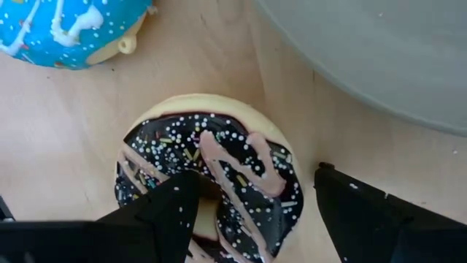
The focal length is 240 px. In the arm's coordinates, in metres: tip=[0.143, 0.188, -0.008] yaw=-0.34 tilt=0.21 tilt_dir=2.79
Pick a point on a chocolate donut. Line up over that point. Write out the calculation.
Chocolate donut: at (208, 179)
Spot straight below the gripper: (257, 172)
Offset right in the picture ≈ -0.016 m
Offset up in the picture ≈ 0.007 m, after correcting for the viewing angle (in raw pixels, the point is below the landing spot)
Picture right, in the arm's axes = (cos(yaw), sin(yaw)) = (cos(-0.34), sin(-0.34)) = (0.943, -0.333)
Picture up, in the arm's axes = (-sin(yaw), cos(yaw)) = (0.333, 0.943)
Move = offset right × picture right + offset up × picture up = -0.016 × (0.943, -0.333) + 0.007 × (0.333, 0.943) = (-0.013, 0.012) m
Goal = tip + move = (0.143, 0.188) + (-0.013, 0.012) = (0.130, 0.200) m
Length of the move = √((-0.013)² + 0.012²) = 0.018 m
Lined up already (within 0.02 m)? 0.018 < 0.02, so yes
